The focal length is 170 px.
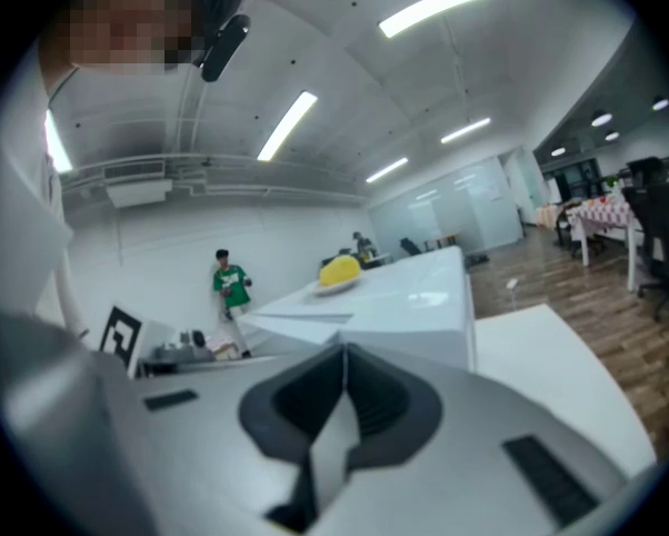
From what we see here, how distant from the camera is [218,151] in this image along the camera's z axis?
2425 millimetres

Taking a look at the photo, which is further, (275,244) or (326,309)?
(275,244)

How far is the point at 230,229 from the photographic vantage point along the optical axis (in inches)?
113.16

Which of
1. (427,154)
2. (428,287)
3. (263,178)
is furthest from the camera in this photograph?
(427,154)

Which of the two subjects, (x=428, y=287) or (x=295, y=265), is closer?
(x=428, y=287)

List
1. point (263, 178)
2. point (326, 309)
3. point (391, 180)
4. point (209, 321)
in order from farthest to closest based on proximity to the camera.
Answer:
1. point (391, 180)
2. point (263, 178)
3. point (209, 321)
4. point (326, 309)

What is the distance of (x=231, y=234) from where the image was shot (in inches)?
113.28

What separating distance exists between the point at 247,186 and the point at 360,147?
3.226 metres

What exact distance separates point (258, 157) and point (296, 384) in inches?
109.69

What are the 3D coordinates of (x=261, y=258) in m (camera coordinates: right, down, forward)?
(-1.448, -0.183, 3.195)

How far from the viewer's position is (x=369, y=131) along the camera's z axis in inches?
132.16

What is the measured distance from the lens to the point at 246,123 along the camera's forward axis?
2.104 metres

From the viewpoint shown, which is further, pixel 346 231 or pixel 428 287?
pixel 346 231

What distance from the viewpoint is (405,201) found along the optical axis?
4834 mm

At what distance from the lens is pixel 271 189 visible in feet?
9.876

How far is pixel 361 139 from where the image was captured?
362.1 centimetres

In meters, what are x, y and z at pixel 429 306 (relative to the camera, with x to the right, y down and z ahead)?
(0.075, 0.031, 0.120)

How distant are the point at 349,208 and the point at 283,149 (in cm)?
282.4

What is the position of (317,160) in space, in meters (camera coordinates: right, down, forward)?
(-0.501, -2.943, 4.111)

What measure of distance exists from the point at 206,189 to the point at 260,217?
4.114ft

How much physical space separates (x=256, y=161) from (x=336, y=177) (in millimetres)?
2481

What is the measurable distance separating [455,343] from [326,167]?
5.451m

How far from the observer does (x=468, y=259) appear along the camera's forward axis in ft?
11.241
